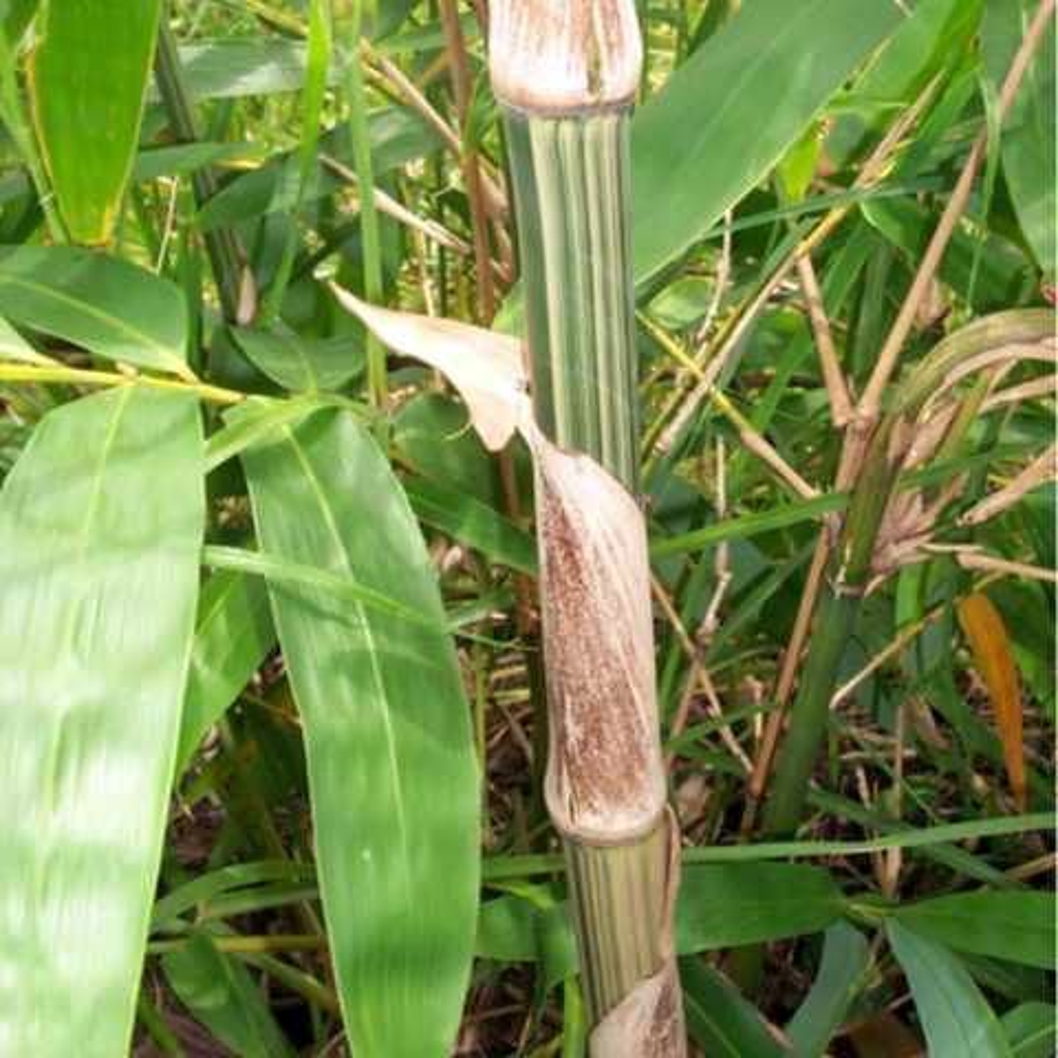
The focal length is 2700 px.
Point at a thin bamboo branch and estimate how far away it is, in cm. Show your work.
Position in the image: (772, 281)
Edges: (644, 448), (935, 78)
Size in the image = √((935 − 644)² + (448 − 78)²) = 471 px
Actual size ≈ 14.7 cm
Depth = focal length × actual size / size in the image = 2700 × 14.7 / 471 = 84.3 cm
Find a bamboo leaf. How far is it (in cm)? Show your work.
Position in the image: (997, 682)
Edges: (977, 591), (1023, 810)
Size in the image = √((1023 − 977)² + (810 − 591)²) = 224 px
Actual size ≈ 7.8 cm
Depth = focal length × actual size / size in the image = 2700 × 7.8 / 224 = 94.0 cm
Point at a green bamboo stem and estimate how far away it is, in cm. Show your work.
Position in the image: (578, 283)
Edges: (560, 120), (622, 481)
Size in the image = √((622 − 560)² + (481 − 120)²) = 366 px
Actual size ≈ 8.5 cm
Depth = focal length × actual size / size in the image = 2700 × 8.5 / 366 = 62.7 cm
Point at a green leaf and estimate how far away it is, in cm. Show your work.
Position in the image: (223, 653)
Edges: (179, 774), (250, 576)
Size in the image = √((250 − 179)² + (774 − 576)²) = 210 px
Actual size ≈ 6.1 cm
Depth = focal length × actual size / size in the image = 2700 × 6.1 / 210 = 78.4 cm
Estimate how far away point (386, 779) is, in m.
0.716
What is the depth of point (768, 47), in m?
0.739
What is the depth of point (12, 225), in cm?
92.6
